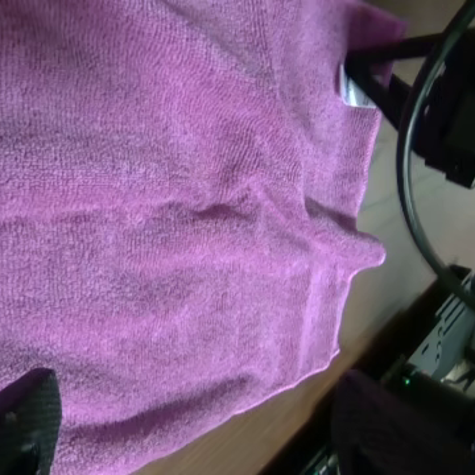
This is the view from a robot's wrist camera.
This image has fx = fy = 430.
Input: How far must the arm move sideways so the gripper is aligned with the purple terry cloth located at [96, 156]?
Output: Left by 4 cm.
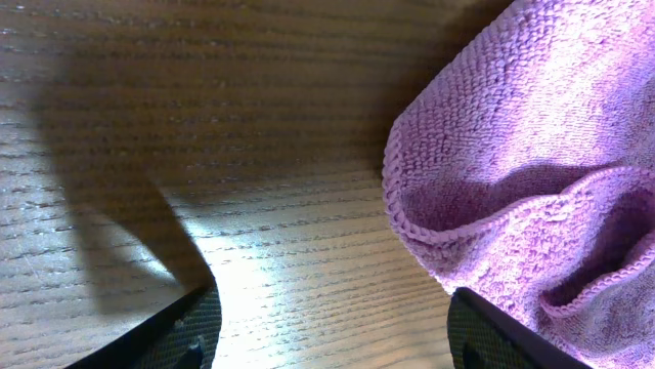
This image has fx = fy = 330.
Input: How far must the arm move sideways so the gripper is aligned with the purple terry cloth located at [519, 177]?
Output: Right by 6 cm.
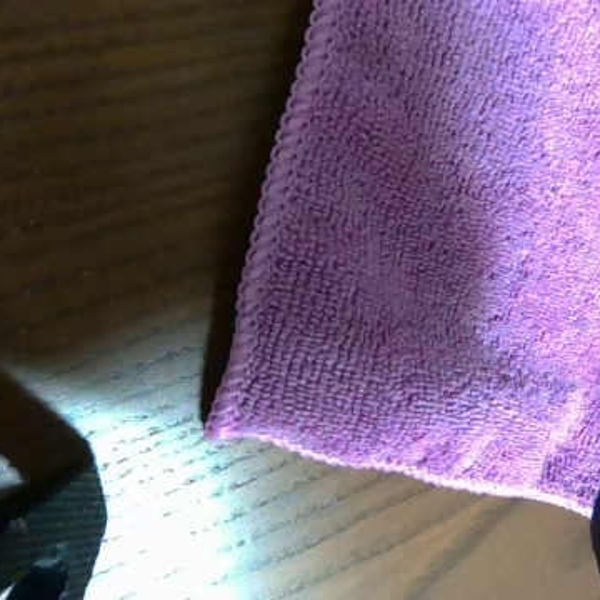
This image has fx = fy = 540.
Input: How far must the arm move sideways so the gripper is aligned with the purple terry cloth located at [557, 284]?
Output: Right by 5 cm.
